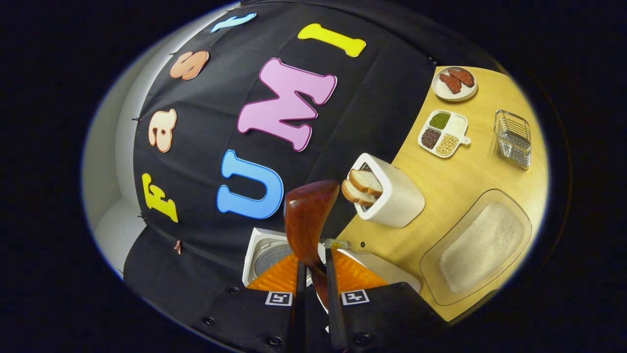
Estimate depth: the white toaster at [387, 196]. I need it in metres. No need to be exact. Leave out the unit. 0.33
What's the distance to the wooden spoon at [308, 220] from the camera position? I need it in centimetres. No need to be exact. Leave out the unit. 9
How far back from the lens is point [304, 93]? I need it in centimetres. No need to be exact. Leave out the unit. 51
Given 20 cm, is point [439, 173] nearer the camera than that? No
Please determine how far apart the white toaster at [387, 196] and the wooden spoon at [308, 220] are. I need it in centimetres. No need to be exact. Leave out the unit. 29
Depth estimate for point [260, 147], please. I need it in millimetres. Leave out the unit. 600
